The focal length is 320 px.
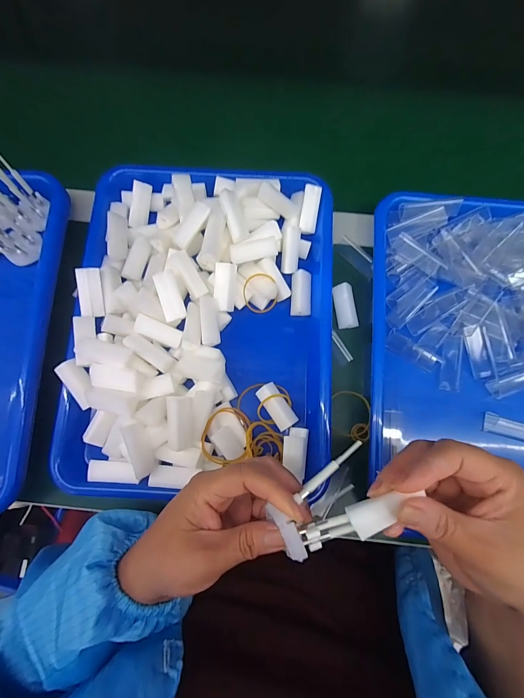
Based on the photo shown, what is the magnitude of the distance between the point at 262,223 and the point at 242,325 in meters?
0.104

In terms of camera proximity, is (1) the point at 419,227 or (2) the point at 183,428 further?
(1) the point at 419,227

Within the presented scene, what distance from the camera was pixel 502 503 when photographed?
0.179 metres

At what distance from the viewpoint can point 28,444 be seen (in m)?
0.268

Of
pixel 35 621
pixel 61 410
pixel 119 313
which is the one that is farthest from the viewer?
pixel 119 313

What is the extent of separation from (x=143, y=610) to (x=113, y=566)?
0.114ft

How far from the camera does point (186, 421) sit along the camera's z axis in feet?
0.882

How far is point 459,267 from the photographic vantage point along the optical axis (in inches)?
12.84

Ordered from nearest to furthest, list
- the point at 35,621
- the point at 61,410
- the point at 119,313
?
the point at 35,621 < the point at 61,410 < the point at 119,313

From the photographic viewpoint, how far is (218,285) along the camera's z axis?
30.4 centimetres

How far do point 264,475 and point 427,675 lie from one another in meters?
0.160

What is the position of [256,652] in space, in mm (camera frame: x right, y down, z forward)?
(-5, 235, 237)

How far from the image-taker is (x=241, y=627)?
0.243 metres

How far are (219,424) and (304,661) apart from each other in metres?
0.194

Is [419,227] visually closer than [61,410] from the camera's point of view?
No

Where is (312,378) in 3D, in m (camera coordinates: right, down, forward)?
(0.051, 0.030, 0.318)

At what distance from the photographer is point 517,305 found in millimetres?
319

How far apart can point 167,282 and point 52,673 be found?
28.2 cm

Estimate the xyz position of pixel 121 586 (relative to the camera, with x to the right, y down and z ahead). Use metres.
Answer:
(-0.092, 0.155, 0.198)

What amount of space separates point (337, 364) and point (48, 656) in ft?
1.007

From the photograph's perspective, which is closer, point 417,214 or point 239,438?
point 239,438

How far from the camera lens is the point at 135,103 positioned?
50.9 cm

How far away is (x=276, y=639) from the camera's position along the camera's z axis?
0.244 m
